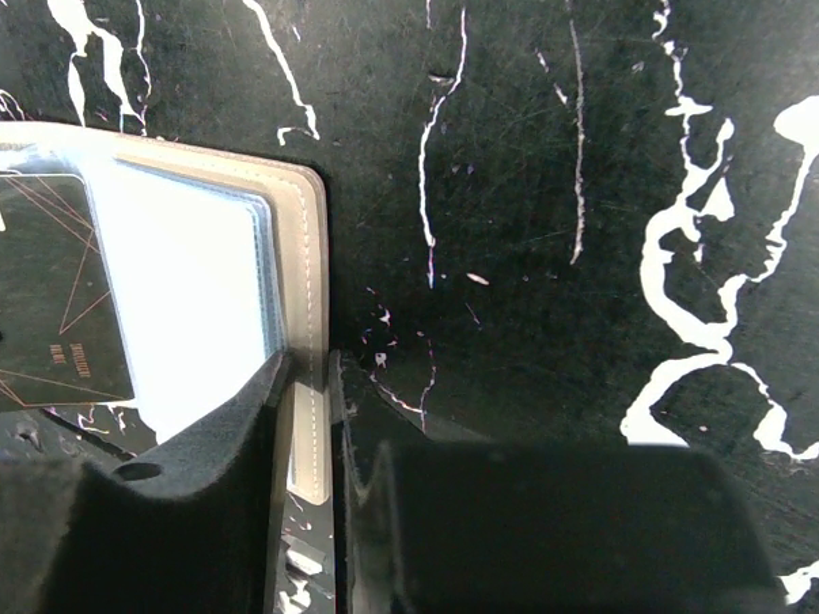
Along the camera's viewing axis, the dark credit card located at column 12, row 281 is 167 millimeters out.
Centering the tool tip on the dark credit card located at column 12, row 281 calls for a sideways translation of 85 millimeters to the left.
